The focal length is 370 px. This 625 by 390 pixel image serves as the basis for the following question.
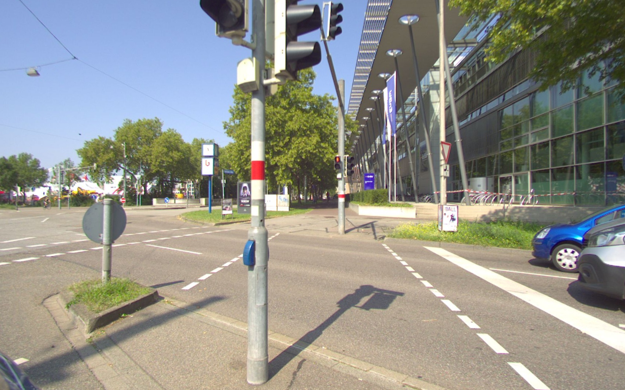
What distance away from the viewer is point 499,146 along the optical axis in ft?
111

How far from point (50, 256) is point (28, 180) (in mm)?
76745

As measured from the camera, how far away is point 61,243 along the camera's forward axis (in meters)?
11.8

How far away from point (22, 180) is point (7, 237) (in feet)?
215

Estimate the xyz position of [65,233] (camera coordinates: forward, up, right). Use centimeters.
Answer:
(1505, -155, -1029)

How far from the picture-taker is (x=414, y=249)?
11360 mm

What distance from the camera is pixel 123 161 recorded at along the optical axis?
67561 millimetres

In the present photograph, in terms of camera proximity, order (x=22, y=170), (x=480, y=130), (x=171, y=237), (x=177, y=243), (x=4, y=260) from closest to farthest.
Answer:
1. (x=4, y=260)
2. (x=177, y=243)
3. (x=171, y=237)
4. (x=480, y=130)
5. (x=22, y=170)

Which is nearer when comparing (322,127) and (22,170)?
(322,127)

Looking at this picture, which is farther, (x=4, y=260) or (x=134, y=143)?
(x=134, y=143)

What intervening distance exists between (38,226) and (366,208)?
1948 centimetres

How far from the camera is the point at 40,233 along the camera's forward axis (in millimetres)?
14805

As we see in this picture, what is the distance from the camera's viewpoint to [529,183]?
28.6m

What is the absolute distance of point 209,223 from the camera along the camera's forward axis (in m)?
20.4

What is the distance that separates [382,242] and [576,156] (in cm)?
1773

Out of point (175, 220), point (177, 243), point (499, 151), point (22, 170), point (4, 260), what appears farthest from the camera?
point (22, 170)

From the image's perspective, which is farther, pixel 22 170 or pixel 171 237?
pixel 22 170

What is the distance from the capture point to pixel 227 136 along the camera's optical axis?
136 feet

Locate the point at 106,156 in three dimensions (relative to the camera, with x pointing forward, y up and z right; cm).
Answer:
(6486, 664, -3698)

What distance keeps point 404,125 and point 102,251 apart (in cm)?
3680

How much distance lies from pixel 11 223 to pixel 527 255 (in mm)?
23521

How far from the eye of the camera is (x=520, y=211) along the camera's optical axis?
21411mm

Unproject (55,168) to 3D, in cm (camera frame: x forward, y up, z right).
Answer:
(6188, 440, -4414)
